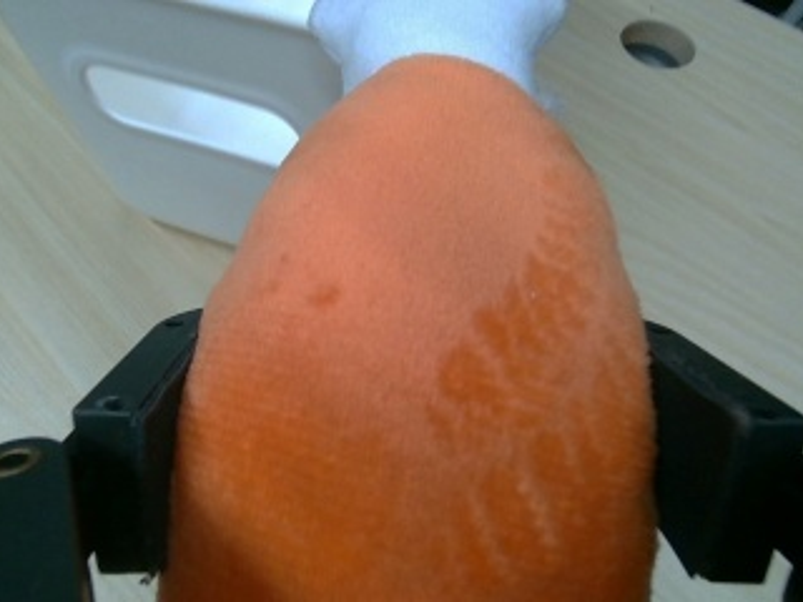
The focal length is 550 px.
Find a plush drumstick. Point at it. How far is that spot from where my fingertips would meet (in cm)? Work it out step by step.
Where the fingertips would meet: at (396, 332), depth: about 11.2 cm
Plush drumstick: at (415, 445), depth: about 6.1 cm
Ahead = object depth - fingertip depth = 6.1 - 11.2 = -5.1 cm
Right of the fingertips: about -0.2 cm
Down from the fingertips: about 1.0 cm
Total distance = sqrt(ahead^2 + right^2 + down^2) = sqrt((-5.1)^2 + (-0.2)^2 + 1.0^2) = 5.2 cm
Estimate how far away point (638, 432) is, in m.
0.070
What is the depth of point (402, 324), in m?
0.065
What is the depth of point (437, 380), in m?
0.063
